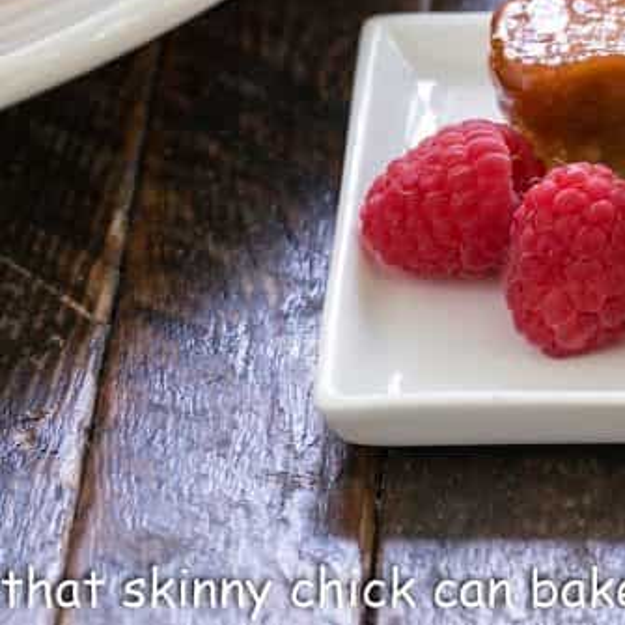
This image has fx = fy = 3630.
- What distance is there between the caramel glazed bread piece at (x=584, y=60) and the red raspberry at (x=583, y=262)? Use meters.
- 0.033 m.
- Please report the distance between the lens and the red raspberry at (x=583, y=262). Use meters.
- 0.488 m.
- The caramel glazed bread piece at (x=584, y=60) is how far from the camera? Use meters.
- 0.509 m.
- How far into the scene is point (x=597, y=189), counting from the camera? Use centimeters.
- 49.4 cm.
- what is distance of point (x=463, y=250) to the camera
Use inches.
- 19.7 in.
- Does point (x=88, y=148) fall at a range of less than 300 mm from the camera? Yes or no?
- No.
